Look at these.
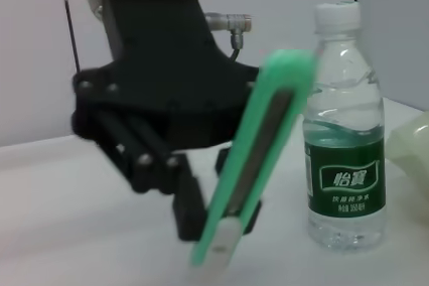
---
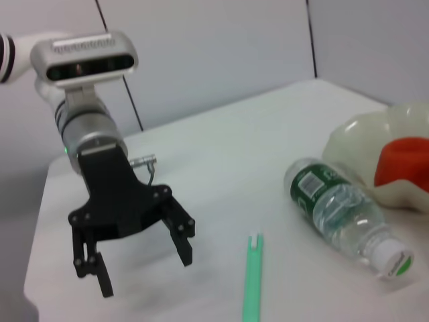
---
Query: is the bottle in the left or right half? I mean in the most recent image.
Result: Right
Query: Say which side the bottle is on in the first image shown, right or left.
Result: Right
